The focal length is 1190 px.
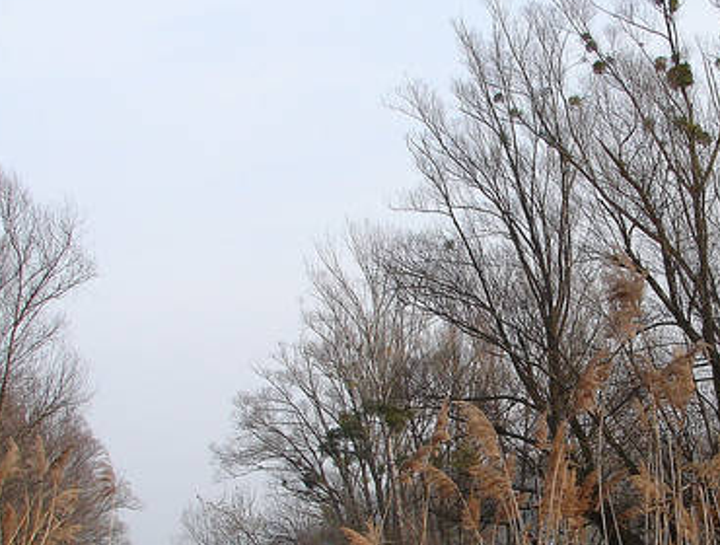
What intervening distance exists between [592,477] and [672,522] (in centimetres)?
62

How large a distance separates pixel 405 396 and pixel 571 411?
12846mm

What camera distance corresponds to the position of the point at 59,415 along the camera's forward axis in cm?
1962

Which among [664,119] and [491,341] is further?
[491,341]

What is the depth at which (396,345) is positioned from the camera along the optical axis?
2024cm

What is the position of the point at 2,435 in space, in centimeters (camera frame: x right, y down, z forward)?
(-488, 227, 1708)

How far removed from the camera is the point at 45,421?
19.0 metres

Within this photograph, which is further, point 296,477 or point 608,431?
point 296,477

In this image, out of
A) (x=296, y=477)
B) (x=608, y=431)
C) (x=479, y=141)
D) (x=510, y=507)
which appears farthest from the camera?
(x=296, y=477)

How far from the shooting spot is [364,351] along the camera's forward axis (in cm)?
2085

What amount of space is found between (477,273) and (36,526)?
35.5 feet

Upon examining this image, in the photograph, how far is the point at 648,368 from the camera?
128 inches

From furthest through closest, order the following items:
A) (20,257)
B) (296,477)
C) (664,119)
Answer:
(296,477) → (20,257) → (664,119)

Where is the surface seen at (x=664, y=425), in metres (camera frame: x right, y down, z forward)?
(0.95, 0.47, 3.62)

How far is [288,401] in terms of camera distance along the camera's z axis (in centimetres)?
2444

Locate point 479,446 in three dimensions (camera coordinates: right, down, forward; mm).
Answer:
(310, 452, 3064)

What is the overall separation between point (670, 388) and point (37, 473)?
2628 millimetres

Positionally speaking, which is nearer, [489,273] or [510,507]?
[510,507]

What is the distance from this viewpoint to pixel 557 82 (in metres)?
12.8

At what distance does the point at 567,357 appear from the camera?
1301 cm

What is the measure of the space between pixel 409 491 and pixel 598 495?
80.5 inches

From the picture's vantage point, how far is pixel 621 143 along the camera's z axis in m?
11.7

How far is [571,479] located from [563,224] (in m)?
11.7
